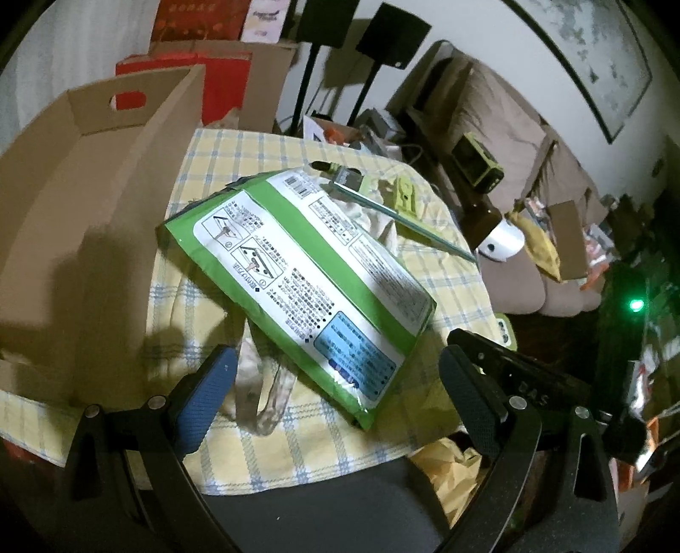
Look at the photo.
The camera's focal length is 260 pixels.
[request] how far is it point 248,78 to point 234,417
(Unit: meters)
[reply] In the real scene, point 248,78 and point 234,417 are separated by 0.662 meters, point to point.
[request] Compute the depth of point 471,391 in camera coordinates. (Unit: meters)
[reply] The distance from the camera to point 471,391 is 0.075 meters.
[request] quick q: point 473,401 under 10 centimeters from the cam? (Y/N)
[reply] Y.
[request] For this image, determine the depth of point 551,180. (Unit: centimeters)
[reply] Point 551,180 sits 88.7 centimeters from the camera.
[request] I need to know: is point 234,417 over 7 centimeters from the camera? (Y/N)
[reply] Y.
